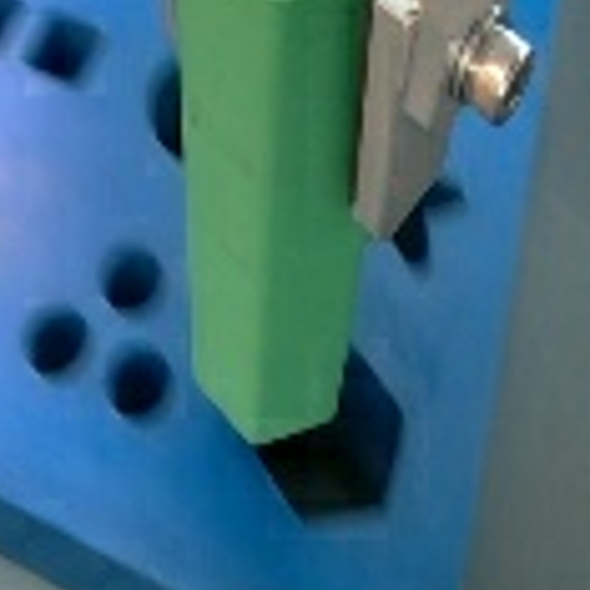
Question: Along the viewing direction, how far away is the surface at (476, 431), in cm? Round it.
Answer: The camera is 23 centimeters from the surface at (476, 431).

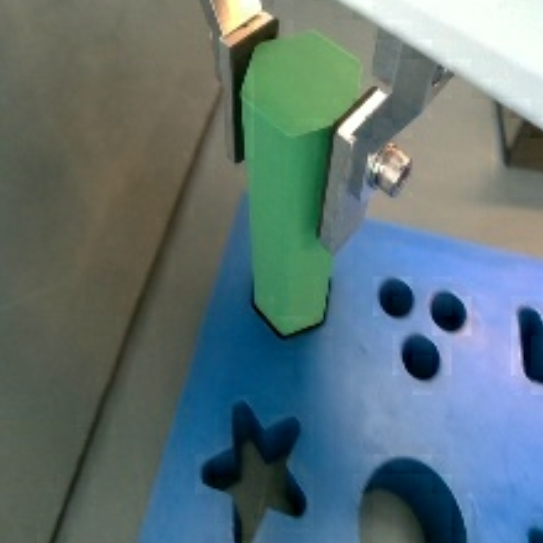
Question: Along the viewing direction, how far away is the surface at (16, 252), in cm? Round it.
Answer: The camera is 20 centimeters from the surface at (16, 252).

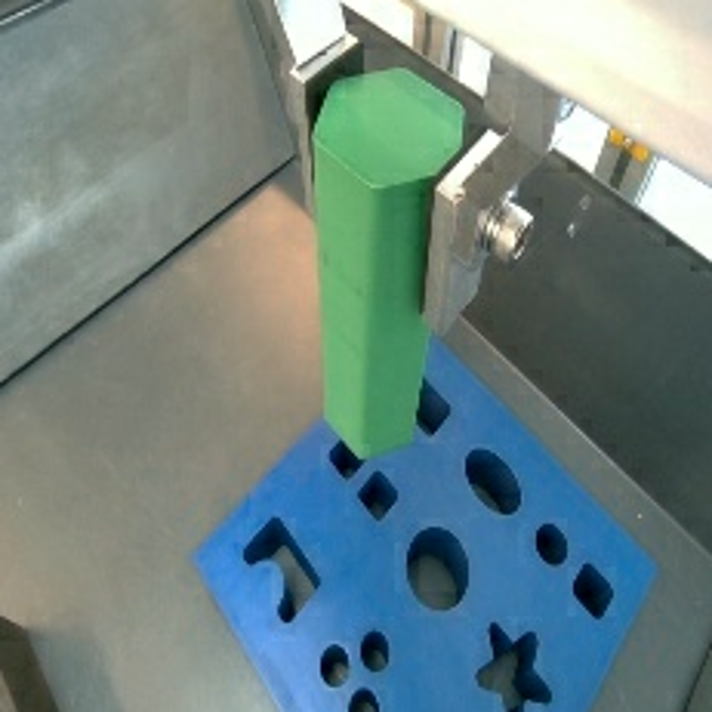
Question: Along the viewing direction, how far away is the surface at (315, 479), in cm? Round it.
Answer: The camera is 36 centimeters from the surface at (315, 479).

